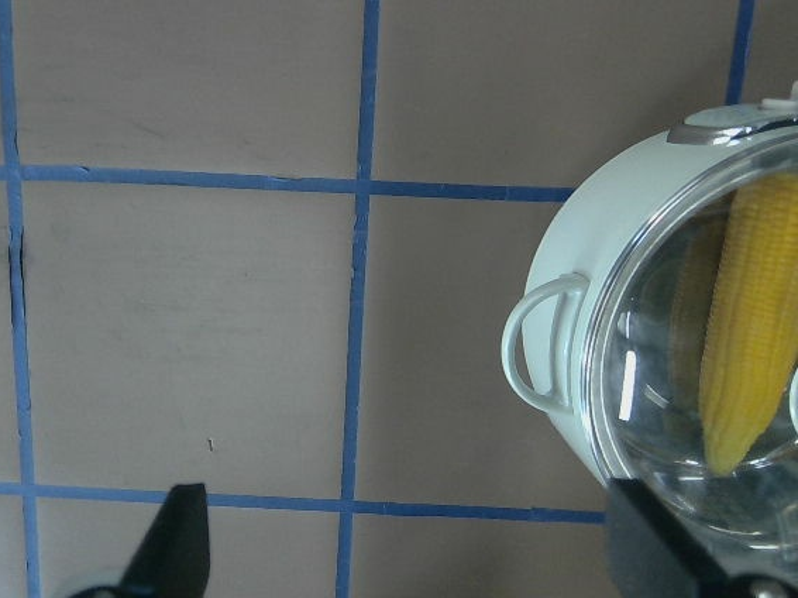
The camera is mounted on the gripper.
Q: To grab the pot at pixel (573,275), do I steer left or right?
A: Right.
Q: Does the hand have to go higher or lower in its camera image to point at the pot at pixel (573,275)?
A: Up.
Q: How much more forward travel do the fingers need to be level with the pot at pixel (573,275)?
A: Around 18.3 centimeters.
